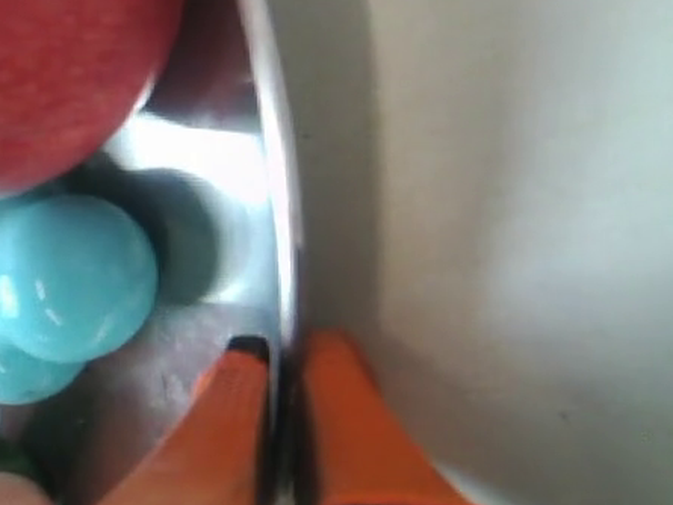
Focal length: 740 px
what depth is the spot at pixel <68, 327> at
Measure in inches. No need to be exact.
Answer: The camera is 5 inches from the spot at pixel <68, 327>.
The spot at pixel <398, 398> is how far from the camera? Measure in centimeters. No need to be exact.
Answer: The spot at pixel <398, 398> sits about 11 centimeters away.
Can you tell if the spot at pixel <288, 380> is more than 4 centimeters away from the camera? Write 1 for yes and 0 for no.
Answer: 1
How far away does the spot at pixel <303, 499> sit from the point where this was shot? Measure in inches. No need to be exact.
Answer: I'd estimate 4 inches.
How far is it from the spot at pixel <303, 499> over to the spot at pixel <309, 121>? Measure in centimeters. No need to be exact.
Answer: They're about 6 centimeters apart.
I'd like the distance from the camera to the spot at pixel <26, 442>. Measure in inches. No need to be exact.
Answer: Approximately 7 inches.
